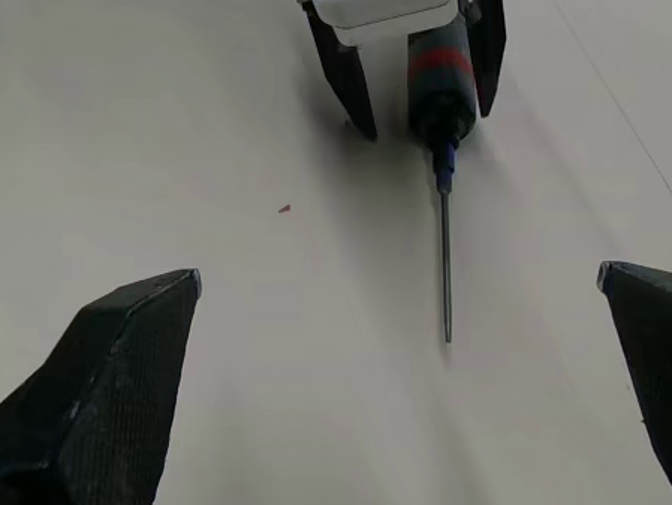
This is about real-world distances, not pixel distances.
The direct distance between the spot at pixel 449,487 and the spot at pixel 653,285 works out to 161 millimeters.
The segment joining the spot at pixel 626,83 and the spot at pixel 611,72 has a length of 11 millimeters.
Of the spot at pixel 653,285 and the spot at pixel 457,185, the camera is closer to the spot at pixel 653,285.
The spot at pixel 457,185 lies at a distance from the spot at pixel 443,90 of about 46 millimeters.
